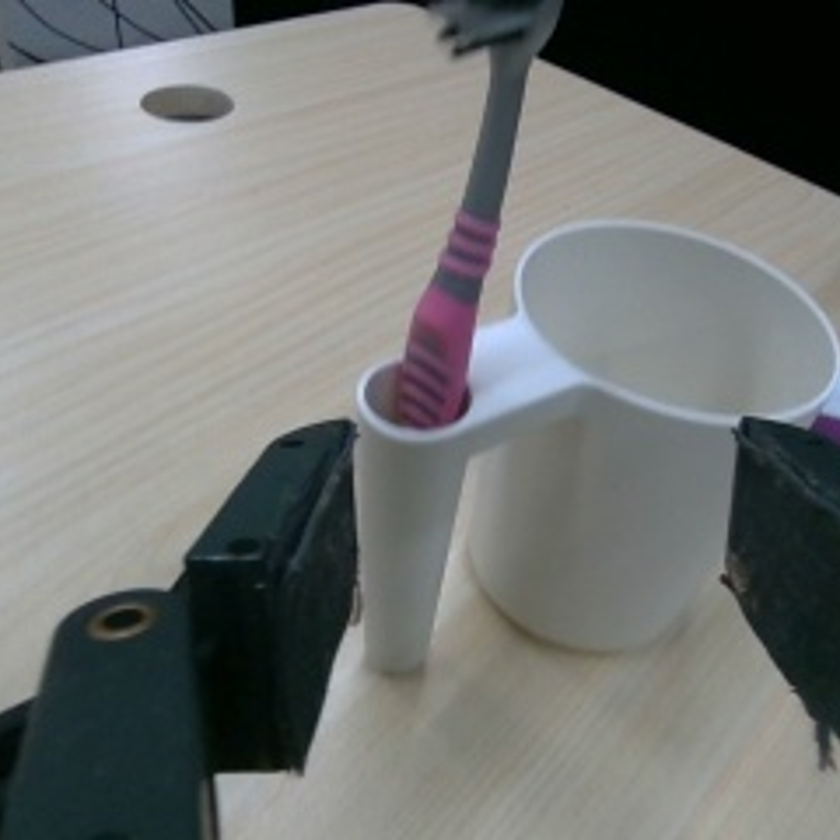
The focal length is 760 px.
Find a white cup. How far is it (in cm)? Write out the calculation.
Pixel: (663, 341)
Edges: (587, 221), (611, 648)
Apparent size = √((611 − 587)² + (648 − 221)²) = 428 px
True size ≈ 11.6 cm
Depth = focal length × true size ÷ apparent size = 760 × 11.6 ÷ 428 = 20.6 cm
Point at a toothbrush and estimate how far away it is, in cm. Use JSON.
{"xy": [439, 358], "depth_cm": 13.0}
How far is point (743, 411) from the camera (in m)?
0.20
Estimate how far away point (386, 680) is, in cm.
20.2
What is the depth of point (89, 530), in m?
0.22
